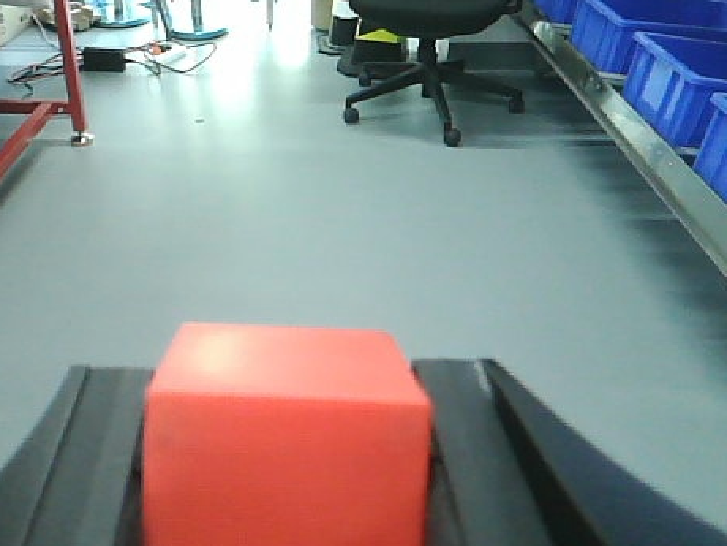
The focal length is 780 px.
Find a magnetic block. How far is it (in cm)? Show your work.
Location: (290, 434)
Edges: (144, 465), (427, 465)
Apparent span = 427 - 144 = 283 px
Actual span ≈ 3.2 cm
Depth = focal length * actual span / apparent span = 780 * 3.2 / 283 = 8.8 cm
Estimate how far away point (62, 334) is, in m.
1.708
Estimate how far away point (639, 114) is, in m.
1.837
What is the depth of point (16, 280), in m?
1.895
